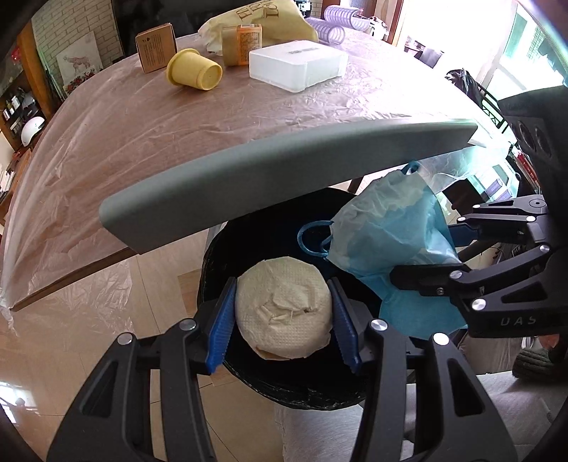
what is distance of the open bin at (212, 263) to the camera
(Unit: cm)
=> Approx. 20.1 centimeters.
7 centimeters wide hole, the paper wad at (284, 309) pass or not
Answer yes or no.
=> Yes.
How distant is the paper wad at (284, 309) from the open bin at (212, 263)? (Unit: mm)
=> Approx. 128 millimeters.
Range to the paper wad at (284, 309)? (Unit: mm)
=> Approx. 92 millimeters.
